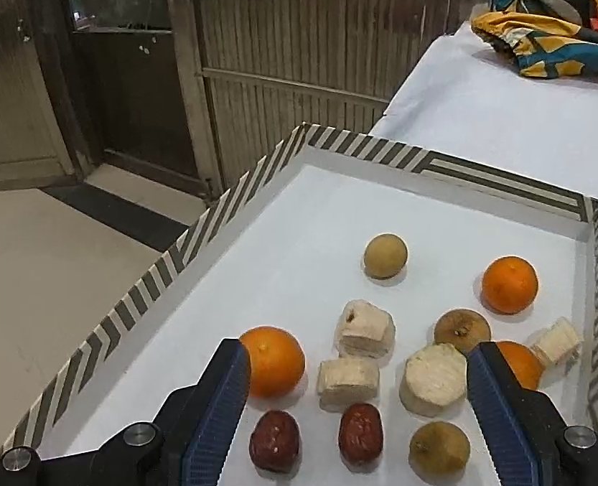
Let me know the depth of the surface at (x=580, y=433). Answer in cm. 6.8 centimeters
Let me know the depth of the surface at (x=138, y=187). Answer in cm. 171.5 centimeters
Let me know the depth of the surface at (x=558, y=264). Answer in cm. 24.8 centimeters
Let me know the depth of the surface at (x=352, y=179). Answer in cm. 32.6 centimeters
Let me know the depth of the surface at (x=265, y=48). Answer in cm. 95.5 centimeters
Let me know the depth of the surface at (x=489, y=24). Answer in cm. 46.9 centimeters
Estimate the distance between the camera and the surface at (x=213, y=28). Answer in cm. 98.8 centimeters
I need the actual distance from the surface at (x=558, y=264) to the surface at (x=352, y=179), not the on-screen one. Answer in cm. 16.1 centimeters
